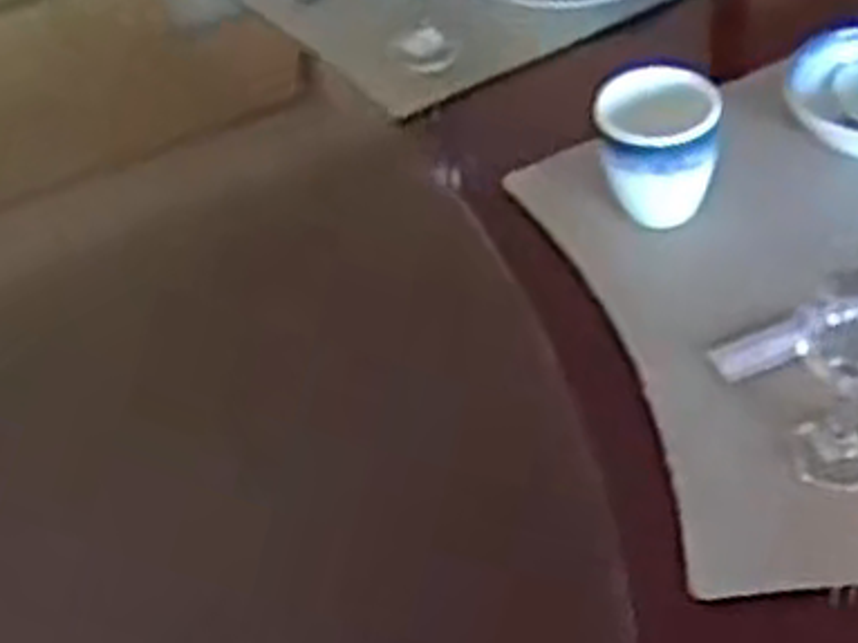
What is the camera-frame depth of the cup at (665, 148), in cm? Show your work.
Opposite edges: (657, 63), (657, 230)
Actual size across the view ≈ 10.0 cm
Size in the image = 230 − 63 = 167 px
Focal length ≈ 1610 px
Distance = focal length × actual size ÷ size in the image = 1610 × 10.0 ÷ 167 = 96.4 cm
